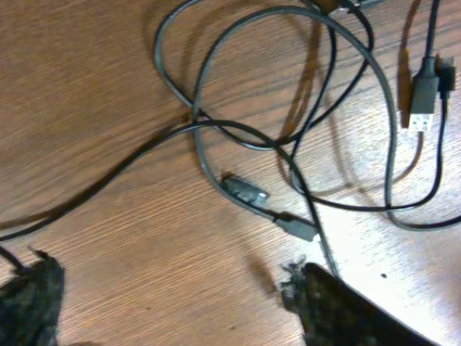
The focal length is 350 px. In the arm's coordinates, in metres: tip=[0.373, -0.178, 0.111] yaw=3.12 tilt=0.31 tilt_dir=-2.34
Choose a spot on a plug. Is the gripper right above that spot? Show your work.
Plug: at (426, 79)
Spot straight below the gripper: (143, 165)
Error right in the image ≈ 0.182 m
Error up in the image ≈ 0.051 m
Image right, in the arm's axes = (cos(yaw), sin(yaw)) = (cos(3.12), sin(3.12)) = (-1.000, 0.022)
Image up, in the arm's axes = (-sin(yaw), cos(yaw)) = (-0.022, -1.000)
Move = error right × image right + error up × image up = 0.182 × (-1.000, 0.022) + 0.051 × (-0.022, -1.000) = (-0.183, -0.047) m
Target = tip + move = (0.373, -0.178) + (-0.183, -0.047) = (0.190, -0.225) m
Distance to move = √((-0.183)² + (-0.047)²) = 0.189 m
Lined up (within 0.02 m)? 0.189 ≥ 0.02, so no
